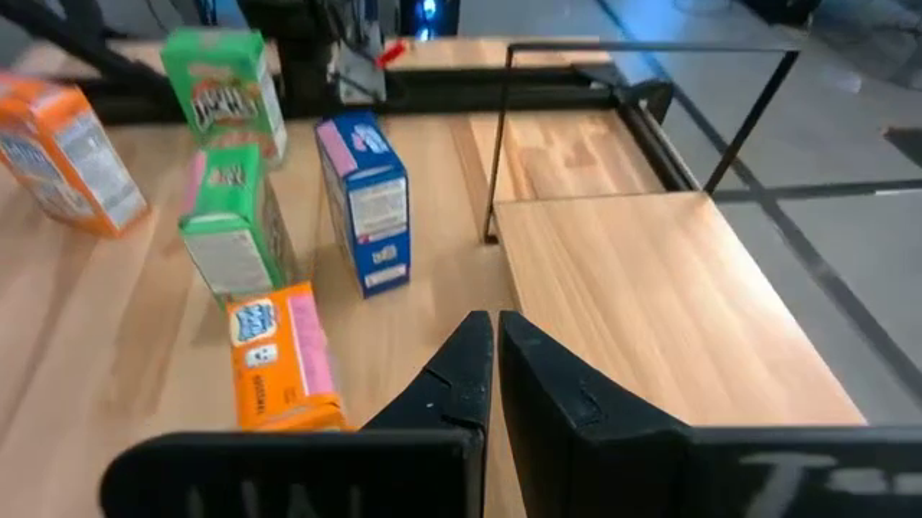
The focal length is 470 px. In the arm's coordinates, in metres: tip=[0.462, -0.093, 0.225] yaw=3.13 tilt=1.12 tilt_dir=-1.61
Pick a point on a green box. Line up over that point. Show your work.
Green box: at (232, 225)
Where the gripper would land: below the image
Error right in the image ≈ -0.133 m
Error up in the image ≈ 0.132 m
Image right, in the arm's axes = (cos(yaw), sin(yaw)) = (cos(3.13), sin(3.13)) = (-1.000, 0.012)
Image up, in the arm's axes = (-sin(yaw), cos(yaw)) = (-0.012, -1.000)
Move = error right × image right + error up × image up = -0.133 × (-1.000, 0.012) + 0.132 × (-0.012, -1.000) = (0.131, -0.134) m
Goal = tip + move = (0.462, -0.093) + (0.131, -0.134) = (0.593, -0.227) m
Distance to move = √(0.131² + (-0.134)²) = 0.187 m
Lined up before moving (within 0.02 m)? 0.187 ≥ 0.02, so no
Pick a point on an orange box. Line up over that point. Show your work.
Orange box: at (62, 160)
Where the gripper would land: below the image
Error right in the image ≈ -0.297 m
Error up in the image ≈ 0.227 m
Image right, in the arm's axes = (cos(yaw), sin(yaw)) = (cos(3.13), sin(3.13)) = (-1.000, 0.012)
Image up, in the arm's axes = (-sin(yaw), cos(yaw)) = (-0.012, -1.000)
Move = error right × image right + error up × image up = -0.297 × (-1.000, 0.012) + 0.227 × (-0.012, -1.000) = (0.294, -0.231) m
Goal = tip + move = (0.462, -0.093) + (0.294, -0.231) = (0.756, -0.324) m
Distance to move = √(0.294² + (-0.231)²) = 0.374 m
Lined up before moving (within 0.02 m)? 0.374 ≥ 0.02, so no
